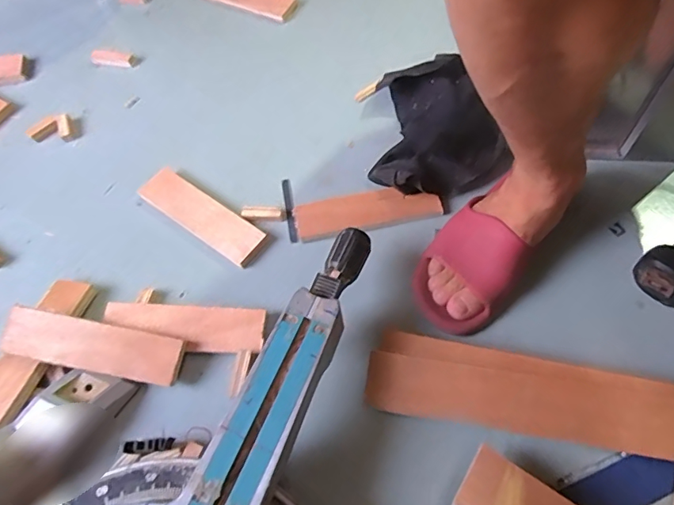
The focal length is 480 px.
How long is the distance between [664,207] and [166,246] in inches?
25.89

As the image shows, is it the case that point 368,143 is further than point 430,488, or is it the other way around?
point 368,143

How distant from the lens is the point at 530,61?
0.930 feet

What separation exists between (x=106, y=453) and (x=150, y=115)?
0.48m

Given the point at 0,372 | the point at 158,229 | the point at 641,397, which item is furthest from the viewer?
the point at 158,229

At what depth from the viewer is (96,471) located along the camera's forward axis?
49.5cm

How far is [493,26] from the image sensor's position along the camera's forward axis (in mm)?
254

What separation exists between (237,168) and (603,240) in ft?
1.65

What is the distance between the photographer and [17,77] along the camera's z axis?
0.79 m

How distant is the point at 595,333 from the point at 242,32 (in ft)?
2.42

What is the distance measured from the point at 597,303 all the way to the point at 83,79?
0.82 meters

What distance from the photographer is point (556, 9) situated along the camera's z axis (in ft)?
0.78

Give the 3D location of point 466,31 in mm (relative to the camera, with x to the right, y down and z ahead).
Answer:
(79, -134, 283)

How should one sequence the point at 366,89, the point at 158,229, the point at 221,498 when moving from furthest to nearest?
1. the point at 366,89
2. the point at 158,229
3. the point at 221,498

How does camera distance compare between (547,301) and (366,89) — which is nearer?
(547,301)

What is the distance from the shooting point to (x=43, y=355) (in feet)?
1.75

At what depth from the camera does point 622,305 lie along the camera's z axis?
53.5 centimetres

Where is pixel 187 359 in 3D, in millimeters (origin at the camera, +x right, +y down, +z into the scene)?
(-166, 121, 554)

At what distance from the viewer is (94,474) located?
19.42 inches

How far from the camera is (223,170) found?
2.261 ft

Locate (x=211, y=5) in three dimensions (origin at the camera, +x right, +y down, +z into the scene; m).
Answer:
(-0.220, -0.440, 0.874)

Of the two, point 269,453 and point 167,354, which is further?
point 167,354

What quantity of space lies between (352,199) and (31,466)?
0.44m
